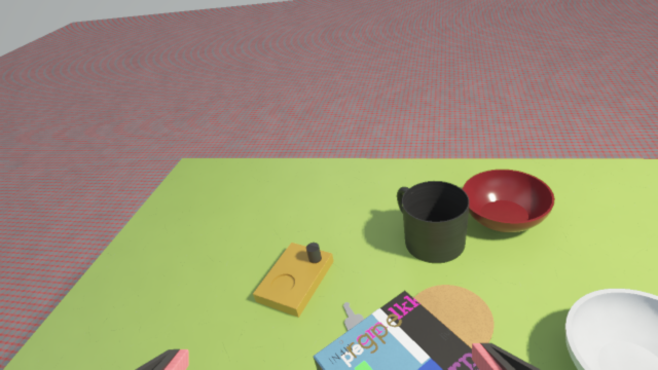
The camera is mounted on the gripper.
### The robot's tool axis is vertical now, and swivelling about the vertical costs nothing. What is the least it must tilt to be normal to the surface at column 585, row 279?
0°

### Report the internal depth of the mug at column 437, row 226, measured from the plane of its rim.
3 inches

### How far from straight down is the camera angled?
53°

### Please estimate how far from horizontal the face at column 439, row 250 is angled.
89°

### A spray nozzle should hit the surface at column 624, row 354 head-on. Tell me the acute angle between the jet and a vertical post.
0°

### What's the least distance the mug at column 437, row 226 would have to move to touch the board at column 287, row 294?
4 inches

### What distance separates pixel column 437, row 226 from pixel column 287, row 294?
8 inches

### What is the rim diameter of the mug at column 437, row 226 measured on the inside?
3 inches

